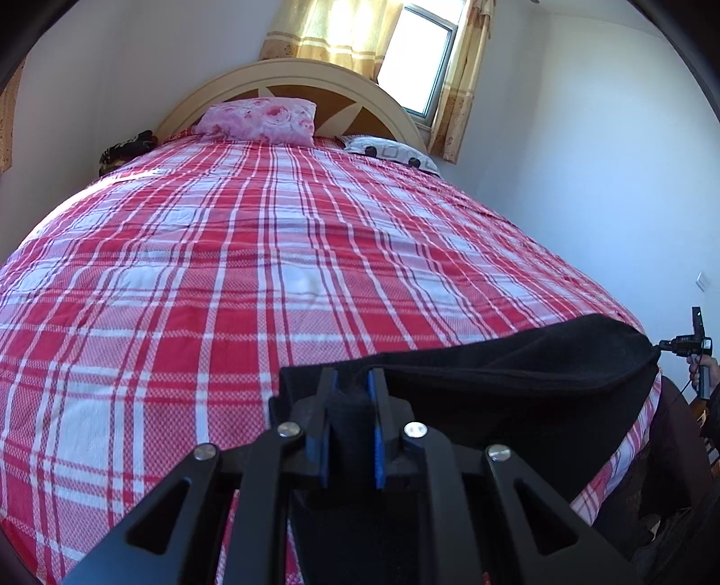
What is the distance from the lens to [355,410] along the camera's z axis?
0.302ft

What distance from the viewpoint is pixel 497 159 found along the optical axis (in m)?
1.932

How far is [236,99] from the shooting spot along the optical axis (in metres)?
1.194

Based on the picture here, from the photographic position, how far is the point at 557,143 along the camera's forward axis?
4.505 ft

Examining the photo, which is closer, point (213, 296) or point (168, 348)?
point (168, 348)

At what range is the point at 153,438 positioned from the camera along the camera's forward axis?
4.40 inches

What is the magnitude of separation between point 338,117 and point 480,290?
64.85 inches

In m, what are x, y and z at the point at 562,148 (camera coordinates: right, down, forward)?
(1.589, -1.193, 1.345)

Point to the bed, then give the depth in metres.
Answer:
(270, 269), 0.272 metres

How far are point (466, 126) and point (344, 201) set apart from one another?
1.975 meters

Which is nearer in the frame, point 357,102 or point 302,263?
point 302,263

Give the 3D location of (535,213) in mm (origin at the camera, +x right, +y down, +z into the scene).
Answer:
(1416, -714, 1683)

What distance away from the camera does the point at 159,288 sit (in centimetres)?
20.4

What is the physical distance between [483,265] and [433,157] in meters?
1.793

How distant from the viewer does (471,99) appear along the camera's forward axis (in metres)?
1.449

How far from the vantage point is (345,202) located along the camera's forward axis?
49.0cm

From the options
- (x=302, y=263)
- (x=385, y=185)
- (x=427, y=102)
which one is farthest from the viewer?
(x=427, y=102)

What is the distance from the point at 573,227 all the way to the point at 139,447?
86.80 inches
